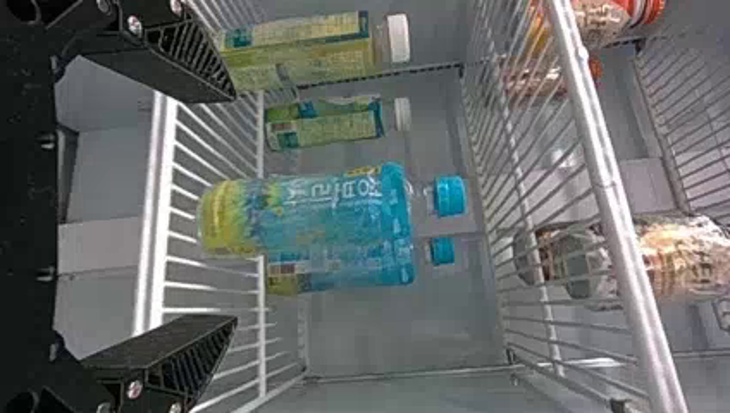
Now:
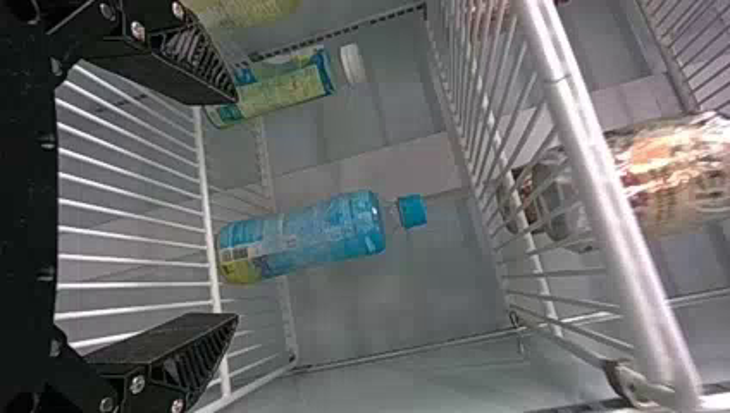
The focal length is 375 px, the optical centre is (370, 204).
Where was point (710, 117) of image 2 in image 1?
[705, 221]
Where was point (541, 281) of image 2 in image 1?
[551, 328]
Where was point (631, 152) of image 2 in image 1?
[645, 239]
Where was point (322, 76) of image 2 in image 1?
[376, 121]
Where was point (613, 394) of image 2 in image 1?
out of view
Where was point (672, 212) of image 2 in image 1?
[672, 290]
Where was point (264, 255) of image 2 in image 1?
[308, 273]
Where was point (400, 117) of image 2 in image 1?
[426, 160]
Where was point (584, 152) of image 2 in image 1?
[621, 242]
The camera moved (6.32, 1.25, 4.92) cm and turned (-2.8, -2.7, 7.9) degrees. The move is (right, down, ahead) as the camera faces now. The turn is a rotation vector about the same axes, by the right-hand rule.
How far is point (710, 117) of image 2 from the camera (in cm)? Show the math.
Match in image 1: (705, 221)
Lens distortion: small
With the camera's turn undone = (705, 221) rotated by (2.8, 2.7, -7.9) degrees = (737, 153)
Parallax in y = 153 − 117 = 36 px
Pixels from centre = 153 − 204 = -51 px
Depth = (focal length × move down − pixels from centre × move ahead) / parallax = (375 × 1.25 − (-51) × 4.92) / 36 = (468.75 − (-250.92)) / 36 = 719.67 / 36 = 20.0 cm
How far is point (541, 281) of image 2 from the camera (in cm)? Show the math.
Match in image 1: (551, 328)
Lens distortion: small
With the camera's turn undone = (551, 328) rotated by (2.8, 2.7, -7.9) degrees = (585, 283)
Parallax in x = 585 − 541 = 44 px
Pixels from centre = 585 − 370 = 215 px
Depth = (focal length × move right − pixels from centre × move ahead) / parallax = (375 × 6.32 − 215 × 4.92) / 44 = (2370 − 1057.8) / 44 = 1312.2 / 44 = 29.8 cm
